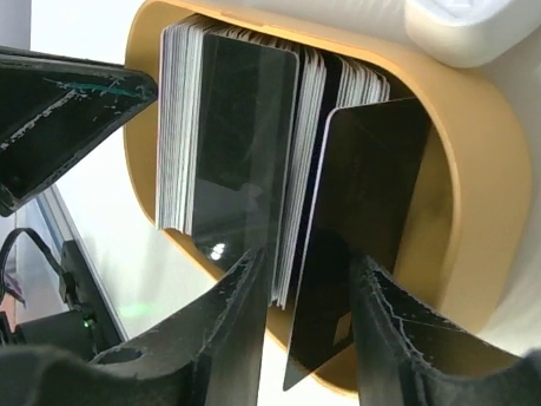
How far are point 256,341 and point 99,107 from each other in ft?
0.52

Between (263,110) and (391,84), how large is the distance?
0.135 ft

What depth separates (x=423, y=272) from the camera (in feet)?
0.52

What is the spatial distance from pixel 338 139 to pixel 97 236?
0.39 metres

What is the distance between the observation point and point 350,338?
16.1 cm

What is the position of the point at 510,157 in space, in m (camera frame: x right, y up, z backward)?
(0.061, 0.011, -0.123)

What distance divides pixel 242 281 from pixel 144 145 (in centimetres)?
16.2

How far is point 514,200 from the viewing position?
12.6 centimetres

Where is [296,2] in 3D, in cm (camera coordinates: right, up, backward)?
(1.1, 8.1, -20.5)

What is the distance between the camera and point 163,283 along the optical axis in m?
0.36

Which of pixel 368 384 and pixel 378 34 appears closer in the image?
pixel 368 384

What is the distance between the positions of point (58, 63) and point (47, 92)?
0.044 ft

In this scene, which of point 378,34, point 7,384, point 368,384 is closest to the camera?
point 7,384

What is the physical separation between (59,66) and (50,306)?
0.47 m

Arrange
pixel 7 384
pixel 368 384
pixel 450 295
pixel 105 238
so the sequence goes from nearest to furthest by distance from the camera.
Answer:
pixel 7 384 < pixel 368 384 < pixel 450 295 < pixel 105 238

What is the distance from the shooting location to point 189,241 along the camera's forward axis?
21.1 centimetres

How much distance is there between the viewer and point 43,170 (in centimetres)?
23.3

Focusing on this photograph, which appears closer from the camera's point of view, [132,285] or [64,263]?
[132,285]

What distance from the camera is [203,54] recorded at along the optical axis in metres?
0.17

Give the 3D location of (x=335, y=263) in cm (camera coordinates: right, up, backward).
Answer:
(1.8, -1.7, -13.9)

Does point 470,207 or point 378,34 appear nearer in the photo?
point 470,207

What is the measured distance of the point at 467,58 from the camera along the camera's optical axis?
4.86 inches

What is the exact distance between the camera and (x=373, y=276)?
0.12 m
